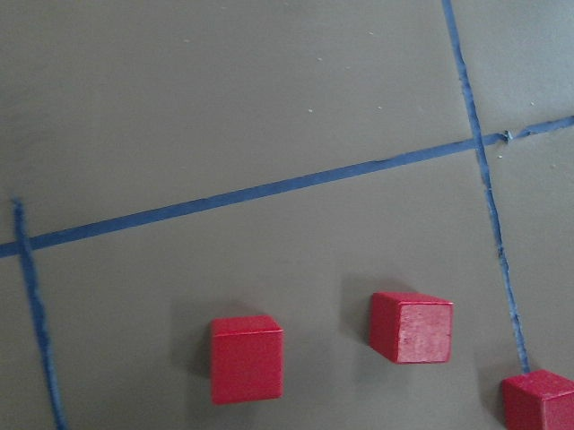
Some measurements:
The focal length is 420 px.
**Panning a tight window horizontally from the gripped red cube at 539,398 toward the block at 246,342: is that a pan to the right or left?**
left

**If I stand where the camera is, which way do I move my hand to go from the gripped red cube at 539,398 to the block at 246,342, left or right?**
left

